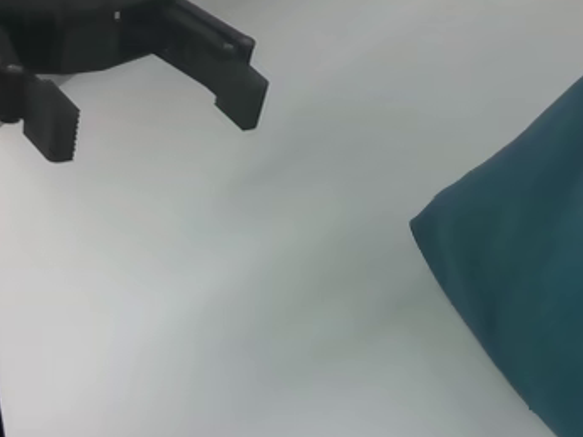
For the spot at (x=24, y=193) versus the spot at (x=256, y=358), closer to the camera is the spot at (x=256, y=358).
The spot at (x=24, y=193) and the spot at (x=435, y=294) sit about thirty-six centimetres from each other.
From the viewpoint of this photo, the spot at (x=431, y=157) is fifty-two centimetres away.
Looking at the spot at (x=183, y=147) and the spot at (x=435, y=294), the camera sits closer to the spot at (x=435, y=294).
In camera coordinates, the spot at (x=210, y=314) has a depth of fifty-one centimetres.
The spot at (x=381, y=129) sits fifty-six centimetres from the camera.
